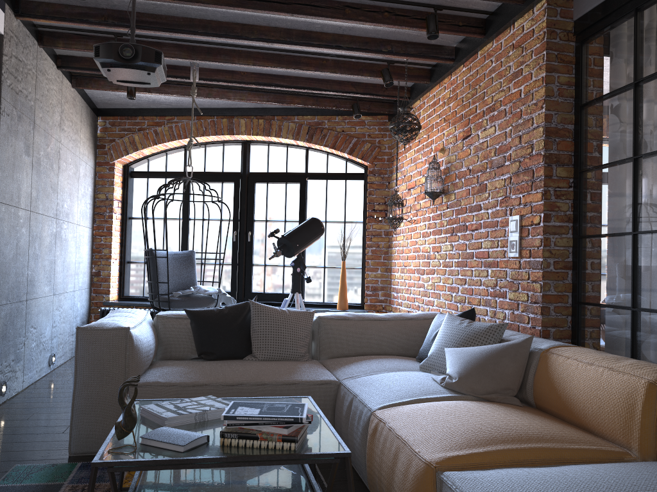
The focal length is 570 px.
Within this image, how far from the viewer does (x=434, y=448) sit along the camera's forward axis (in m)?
1.94

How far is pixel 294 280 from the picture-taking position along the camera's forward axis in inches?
213

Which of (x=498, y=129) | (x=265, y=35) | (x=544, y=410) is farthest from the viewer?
(x=265, y=35)

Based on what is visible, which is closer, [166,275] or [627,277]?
[627,277]

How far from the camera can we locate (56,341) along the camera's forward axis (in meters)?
5.11

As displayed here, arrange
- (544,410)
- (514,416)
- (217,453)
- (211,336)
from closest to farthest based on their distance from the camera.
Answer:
(217,453) → (514,416) → (544,410) → (211,336)

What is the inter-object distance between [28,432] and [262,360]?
4.48 feet

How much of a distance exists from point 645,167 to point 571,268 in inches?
29.1

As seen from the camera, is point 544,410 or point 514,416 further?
point 544,410

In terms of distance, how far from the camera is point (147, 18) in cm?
398

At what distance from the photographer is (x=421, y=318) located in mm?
3996

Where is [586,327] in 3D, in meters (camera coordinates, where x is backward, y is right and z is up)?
(-3.15, 1.43, -0.43)

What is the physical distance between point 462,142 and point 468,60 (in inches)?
24.2

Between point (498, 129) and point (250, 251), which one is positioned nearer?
point (498, 129)

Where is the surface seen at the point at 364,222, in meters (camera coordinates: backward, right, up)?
(-6.37, 0.41, 0.30)

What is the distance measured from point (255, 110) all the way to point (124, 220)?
6.62 ft

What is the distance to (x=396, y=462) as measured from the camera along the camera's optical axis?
6.79 feet

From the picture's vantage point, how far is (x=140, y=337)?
307cm

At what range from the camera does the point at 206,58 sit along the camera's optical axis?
456 cm

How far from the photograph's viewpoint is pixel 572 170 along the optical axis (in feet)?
10.8

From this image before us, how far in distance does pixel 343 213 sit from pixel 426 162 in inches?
1544

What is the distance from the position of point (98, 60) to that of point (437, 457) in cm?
302

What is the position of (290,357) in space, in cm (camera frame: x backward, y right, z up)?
(-352, -24, -67)
